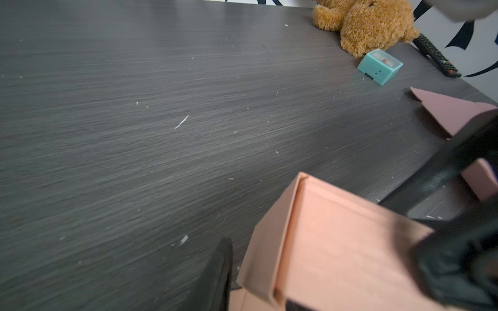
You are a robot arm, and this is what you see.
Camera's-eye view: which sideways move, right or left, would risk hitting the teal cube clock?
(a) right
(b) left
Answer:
a
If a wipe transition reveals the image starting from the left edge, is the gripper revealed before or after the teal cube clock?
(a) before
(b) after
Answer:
a
